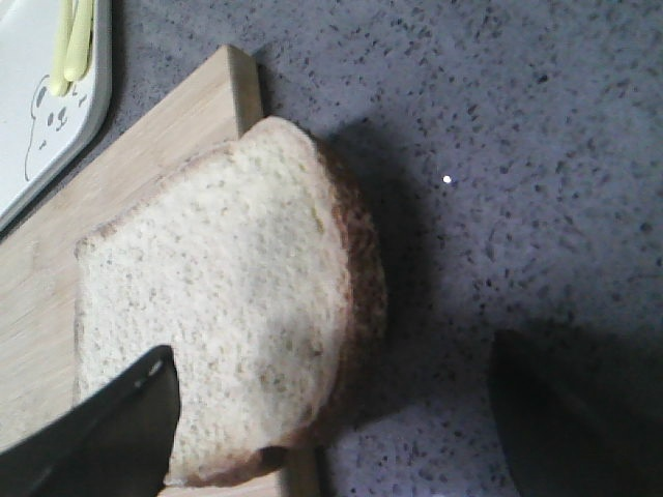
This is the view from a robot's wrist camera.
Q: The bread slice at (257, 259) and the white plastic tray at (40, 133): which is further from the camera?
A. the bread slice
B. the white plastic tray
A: B.
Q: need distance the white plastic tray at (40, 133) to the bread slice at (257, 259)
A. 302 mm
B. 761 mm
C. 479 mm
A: A.
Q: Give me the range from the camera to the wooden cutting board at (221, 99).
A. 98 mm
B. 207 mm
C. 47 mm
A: B.
